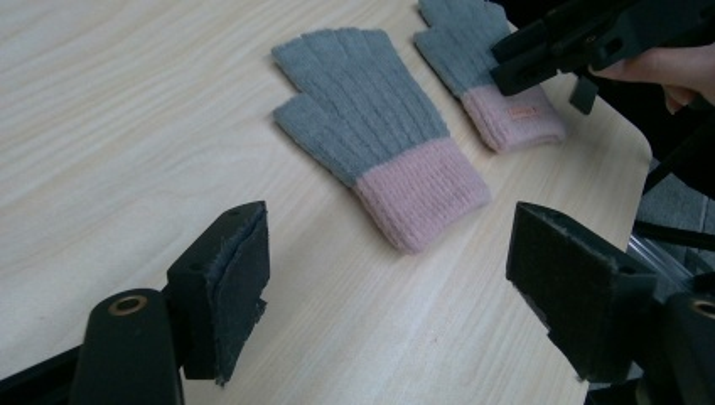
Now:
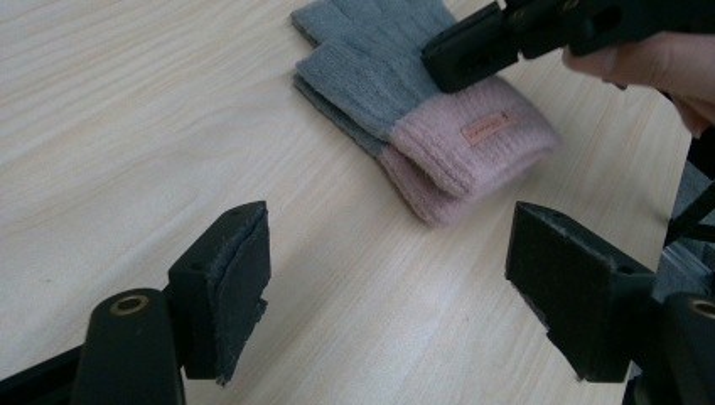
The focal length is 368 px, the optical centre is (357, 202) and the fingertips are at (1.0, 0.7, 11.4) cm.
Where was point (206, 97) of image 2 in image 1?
[190, 137]
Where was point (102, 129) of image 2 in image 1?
[91, 171]
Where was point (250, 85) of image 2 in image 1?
[232, 124]
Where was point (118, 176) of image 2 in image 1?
[108, 216]
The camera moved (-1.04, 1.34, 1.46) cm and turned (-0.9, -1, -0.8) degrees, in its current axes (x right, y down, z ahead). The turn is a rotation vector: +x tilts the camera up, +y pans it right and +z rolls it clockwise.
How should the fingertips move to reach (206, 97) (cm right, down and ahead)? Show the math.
Match in image 1: (190, 137)
Lens distortion: small
Without the rotation = (190, 137) rotated by (0.9, 1, 0.8) degrees = (198, 129)
Parallax in y = 129 - 97 = 32 px
Pixels from centre = 129 - 202 = -73 px
Depth = (focal length * move down - pixels from centre * move ahead) / parallax = (368 * 1.34 - (-73) * 1.46) / 32 = (493.12 - (-106.58)) / 32 = 599.7 / 32 = 18.7 cm
Right of the camera = (x - centre x) * depth / focal length = (206 - 357) * 18.7 / 368 = -7.7 cm
Down from the camera = (y - centre y) * depth / focal length = (97 - 202) * 18.7 / 368 = -5.3 cm
From the fingertips = (right, down, depth) - fingertips = (-7.7, -5.3, 18.7) - (1.0, 0.7, 11.4) = (-8.7, -6.0, 7.3) cm
Would the fingertips close on that exact spot? no
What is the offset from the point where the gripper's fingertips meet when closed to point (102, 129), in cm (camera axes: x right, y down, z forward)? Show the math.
Match in image 1: (91, 171)
Lens distortion: small
Without the rotation = (91, 171) rotated by (0.9, 1, 0.8) degrees = (101, 162)
Parallax in y = 162 - 129 = 33 px
Pixels from centre = 162 - 202 = -40 px
Depth = (focal length * move down - pixels from centre * move ahead) / parallax = (368 * 1.34 - (-40) * 1.46) / 33 = (493.12 - (-58.4)) / 33 = 551.52 / 33 = 16.7 cm
Right of the camera: about -11.8 cm
Down from the camera: about -3.4 cm
From the fingertips = (right, down, depth) - fingertips = (-11.8, -3.4, 16.7) - (1.0, 0.7, 11.4) = (-12.8, -4.1, 5.3) cm
Would the fingertips close on that exact spot? no
